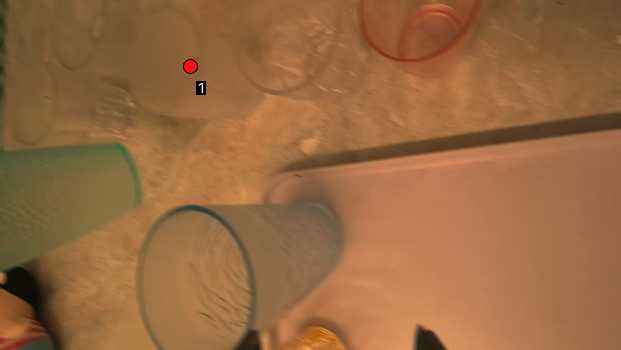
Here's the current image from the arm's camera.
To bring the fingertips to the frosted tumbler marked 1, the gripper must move 10.5cm left, 3.7cm up and 18.5cm forward.
